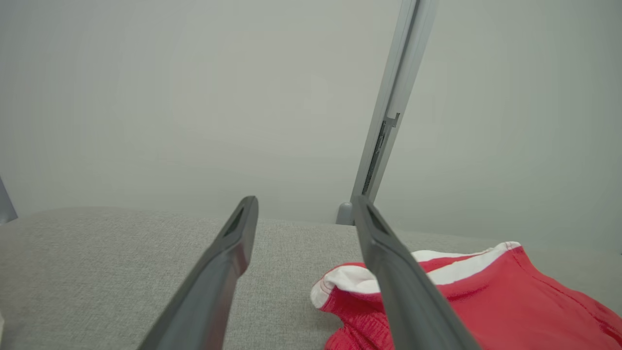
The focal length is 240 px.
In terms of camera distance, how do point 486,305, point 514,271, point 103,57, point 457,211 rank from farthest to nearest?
point 457,211
point 103,57
point 514,271
point 486,305

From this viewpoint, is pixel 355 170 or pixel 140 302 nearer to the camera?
pixel 140 302

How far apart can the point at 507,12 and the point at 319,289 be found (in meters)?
0.69

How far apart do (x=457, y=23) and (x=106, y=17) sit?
73.6 centimetres

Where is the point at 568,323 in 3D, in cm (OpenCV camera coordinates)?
(23.9, 12.9, 20.5)

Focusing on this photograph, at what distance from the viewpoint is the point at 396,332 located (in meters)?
0.06

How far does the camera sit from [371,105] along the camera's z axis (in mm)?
579

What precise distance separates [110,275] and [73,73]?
0.55 meters

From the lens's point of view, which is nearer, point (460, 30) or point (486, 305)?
point (486, 305)

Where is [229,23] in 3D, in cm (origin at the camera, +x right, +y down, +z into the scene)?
(-17.0, -33.6, 48.3)

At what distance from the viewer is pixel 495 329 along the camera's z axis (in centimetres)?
20.4

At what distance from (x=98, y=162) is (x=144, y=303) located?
590mm

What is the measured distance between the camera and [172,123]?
563mm

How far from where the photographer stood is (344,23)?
49.7cm

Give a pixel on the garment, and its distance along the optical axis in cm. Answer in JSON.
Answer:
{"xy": [476, 301], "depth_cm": 23.7}

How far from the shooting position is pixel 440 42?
51.6cm

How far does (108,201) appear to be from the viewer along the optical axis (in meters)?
0.64

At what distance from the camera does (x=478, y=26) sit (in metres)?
0.50
